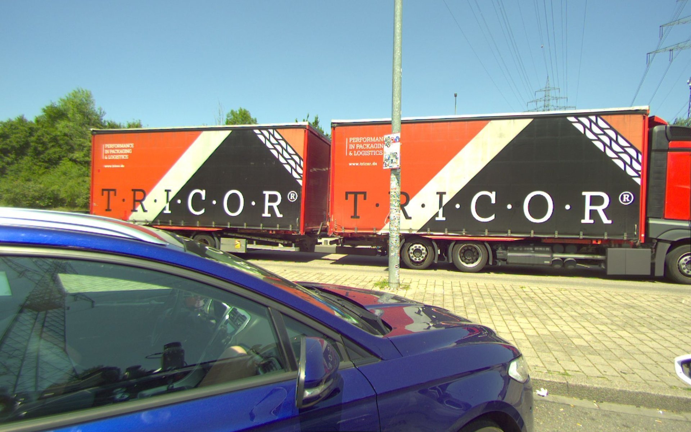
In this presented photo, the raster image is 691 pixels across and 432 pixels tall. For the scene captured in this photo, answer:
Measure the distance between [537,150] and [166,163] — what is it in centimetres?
1084

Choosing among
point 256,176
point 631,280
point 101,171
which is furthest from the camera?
point 101,171

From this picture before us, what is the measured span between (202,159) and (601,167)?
36.1ft

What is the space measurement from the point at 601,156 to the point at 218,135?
10493 millimetres

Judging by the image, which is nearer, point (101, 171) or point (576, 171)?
point (576, 171)

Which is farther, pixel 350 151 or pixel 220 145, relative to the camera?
pixel 220 145

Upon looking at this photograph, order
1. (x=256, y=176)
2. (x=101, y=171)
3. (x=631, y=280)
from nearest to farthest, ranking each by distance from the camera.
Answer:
(x=631, y=280) < (x=256, y=176) < (x=101, y=171)

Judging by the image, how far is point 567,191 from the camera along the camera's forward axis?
346 inches

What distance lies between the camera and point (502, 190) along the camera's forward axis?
9.11 meters

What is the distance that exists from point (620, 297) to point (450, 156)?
4.84 meters

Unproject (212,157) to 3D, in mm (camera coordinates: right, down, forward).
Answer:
(-4117, -1772, 10771)

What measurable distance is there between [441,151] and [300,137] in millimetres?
4537

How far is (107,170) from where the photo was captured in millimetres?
11873

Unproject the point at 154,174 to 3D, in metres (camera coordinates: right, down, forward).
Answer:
(-6.25, -1.38, 11.43)

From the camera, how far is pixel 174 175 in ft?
37.3

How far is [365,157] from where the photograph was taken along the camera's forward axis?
984 cm

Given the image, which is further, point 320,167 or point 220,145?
point 220,145

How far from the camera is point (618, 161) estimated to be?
8.45 m

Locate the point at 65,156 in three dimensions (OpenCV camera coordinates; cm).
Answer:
(-3236, -687, 4056)

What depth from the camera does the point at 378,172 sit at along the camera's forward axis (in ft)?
32.0

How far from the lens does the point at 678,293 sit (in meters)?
6.21

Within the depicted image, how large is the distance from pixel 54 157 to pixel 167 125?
128ft

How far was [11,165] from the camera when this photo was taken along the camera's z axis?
119 feet
